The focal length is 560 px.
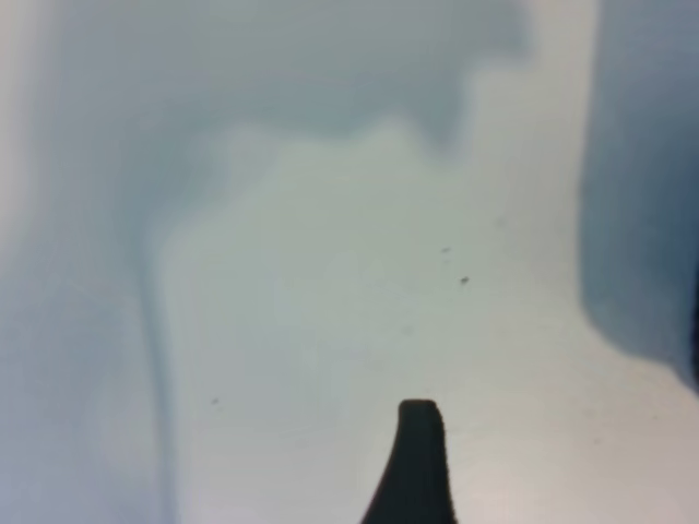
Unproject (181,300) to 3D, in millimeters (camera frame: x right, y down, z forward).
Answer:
(-74, 23, 242)

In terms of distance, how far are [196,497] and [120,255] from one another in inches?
4.26

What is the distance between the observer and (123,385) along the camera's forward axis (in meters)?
0.243

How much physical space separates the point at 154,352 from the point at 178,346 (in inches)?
0.41

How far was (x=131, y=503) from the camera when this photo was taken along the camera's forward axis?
24.4cm

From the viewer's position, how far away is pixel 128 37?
238 mm

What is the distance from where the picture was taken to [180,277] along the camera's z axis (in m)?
0.241

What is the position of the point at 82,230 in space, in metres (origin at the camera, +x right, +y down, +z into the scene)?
(-0.116, -0.007, 0.240)

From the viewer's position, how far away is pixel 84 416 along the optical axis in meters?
0.243

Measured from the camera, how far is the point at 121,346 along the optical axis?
24.2 centimetres

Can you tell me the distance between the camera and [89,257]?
0.241 meters

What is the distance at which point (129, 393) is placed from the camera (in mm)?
243

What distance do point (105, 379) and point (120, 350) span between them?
1.4cm

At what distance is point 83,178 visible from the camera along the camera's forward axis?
0.786ft

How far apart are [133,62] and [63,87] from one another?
3.1cm

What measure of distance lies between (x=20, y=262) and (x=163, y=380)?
78 mm

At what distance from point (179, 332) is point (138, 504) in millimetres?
76

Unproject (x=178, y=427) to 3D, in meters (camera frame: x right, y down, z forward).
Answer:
(-0.076, 0.077, 0.243)
